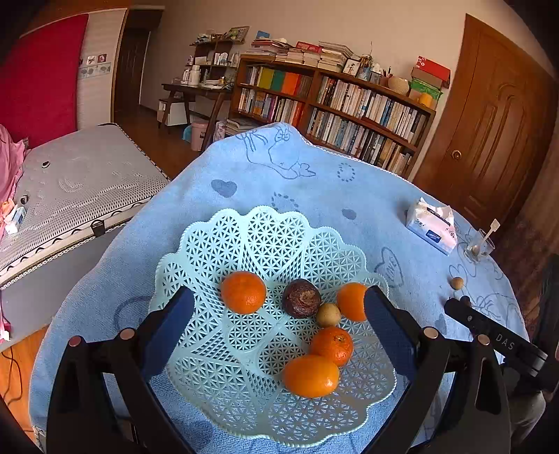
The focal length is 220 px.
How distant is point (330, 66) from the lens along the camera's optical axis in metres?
1.09

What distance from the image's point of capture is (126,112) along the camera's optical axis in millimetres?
3160

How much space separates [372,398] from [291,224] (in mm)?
191

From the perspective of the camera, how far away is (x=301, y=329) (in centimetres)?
19.1

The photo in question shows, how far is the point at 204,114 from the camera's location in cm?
243.0

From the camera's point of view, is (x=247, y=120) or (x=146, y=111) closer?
(x=247, y=120)

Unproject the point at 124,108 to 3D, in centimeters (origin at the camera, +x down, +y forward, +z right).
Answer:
(-277.6, 345.1, -354.0)

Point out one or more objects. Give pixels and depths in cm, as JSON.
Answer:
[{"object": "pale lattice basket", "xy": [265, 237], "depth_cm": 23.1}, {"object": "dark fruit", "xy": [301, 297], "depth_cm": 19.4}]

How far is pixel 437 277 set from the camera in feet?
1.00

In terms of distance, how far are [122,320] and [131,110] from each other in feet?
16.63

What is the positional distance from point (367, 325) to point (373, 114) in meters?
1.36

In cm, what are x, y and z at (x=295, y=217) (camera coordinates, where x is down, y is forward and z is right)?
(-1.2, 23.6, 2.0)

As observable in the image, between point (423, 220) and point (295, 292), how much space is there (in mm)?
341

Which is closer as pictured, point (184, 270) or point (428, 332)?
point (428, 332)

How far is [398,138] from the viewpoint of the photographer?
3.446ft

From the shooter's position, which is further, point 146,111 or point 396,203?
point 146,111

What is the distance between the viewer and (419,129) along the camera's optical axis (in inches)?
38.77

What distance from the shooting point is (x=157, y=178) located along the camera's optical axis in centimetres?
94.8
